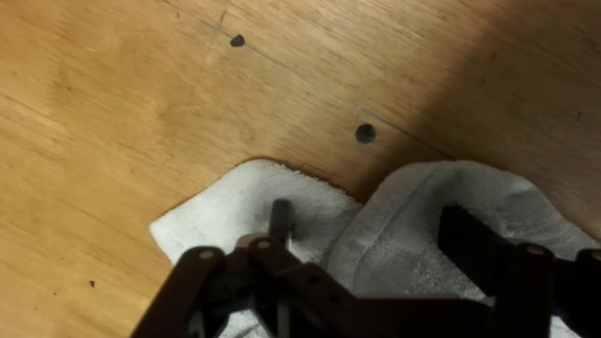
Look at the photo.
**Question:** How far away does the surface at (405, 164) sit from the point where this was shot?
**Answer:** That's 15.7 cm.

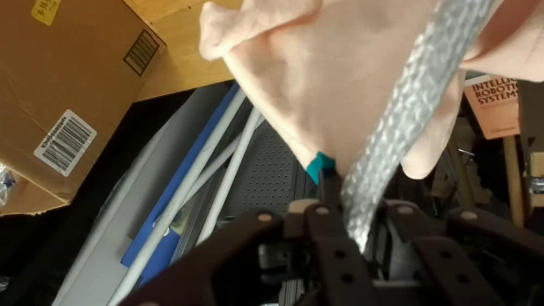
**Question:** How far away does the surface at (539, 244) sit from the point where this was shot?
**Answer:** That's 11.0 cm.

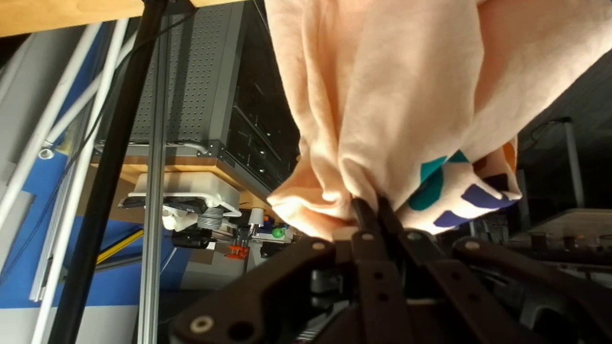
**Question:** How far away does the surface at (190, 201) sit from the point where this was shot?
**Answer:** That's 122.0 cm.

